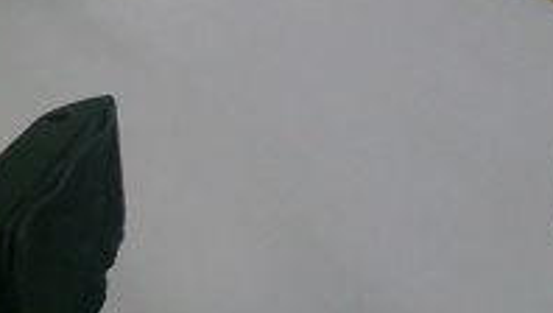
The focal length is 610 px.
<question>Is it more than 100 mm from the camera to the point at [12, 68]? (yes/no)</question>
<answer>yes</answer>
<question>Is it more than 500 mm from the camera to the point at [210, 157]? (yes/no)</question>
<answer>no</answer>
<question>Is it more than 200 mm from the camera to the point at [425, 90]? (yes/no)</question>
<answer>yes</answer>
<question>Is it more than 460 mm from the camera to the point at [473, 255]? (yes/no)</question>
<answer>no</answer>
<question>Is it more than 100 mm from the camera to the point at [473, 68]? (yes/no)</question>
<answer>yes</answer>
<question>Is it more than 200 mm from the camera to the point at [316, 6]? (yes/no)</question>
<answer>yes</answer>
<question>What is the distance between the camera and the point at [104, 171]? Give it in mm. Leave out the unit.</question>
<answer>90</answer>
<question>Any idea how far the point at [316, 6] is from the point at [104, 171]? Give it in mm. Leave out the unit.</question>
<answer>270</answer>
